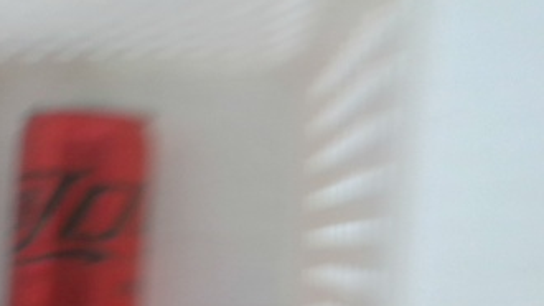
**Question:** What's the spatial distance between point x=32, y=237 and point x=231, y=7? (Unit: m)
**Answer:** Around 0.115 meters

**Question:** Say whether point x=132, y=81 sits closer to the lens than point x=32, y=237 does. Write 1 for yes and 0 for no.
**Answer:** 0

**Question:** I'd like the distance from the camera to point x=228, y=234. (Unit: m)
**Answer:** Around 0.328 meters

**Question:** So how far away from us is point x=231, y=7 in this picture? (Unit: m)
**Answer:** Around 0.286 meters

